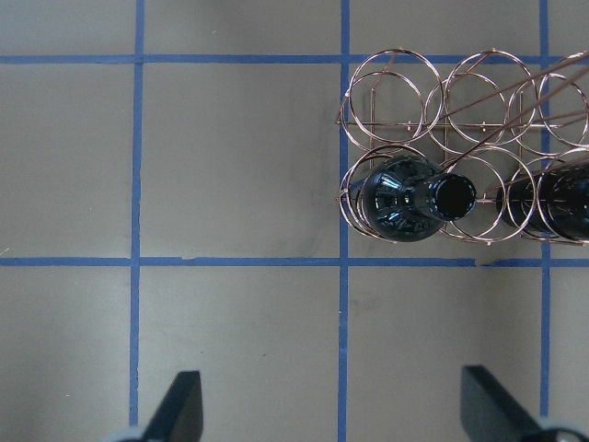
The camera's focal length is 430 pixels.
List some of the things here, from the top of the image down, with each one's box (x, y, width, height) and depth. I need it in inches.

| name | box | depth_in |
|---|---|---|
| dark glass bottle | [360, 155, 116, 87] | 12.1 |
| dark glass bottle | [497, 164, 92, 76] | 14.1 |

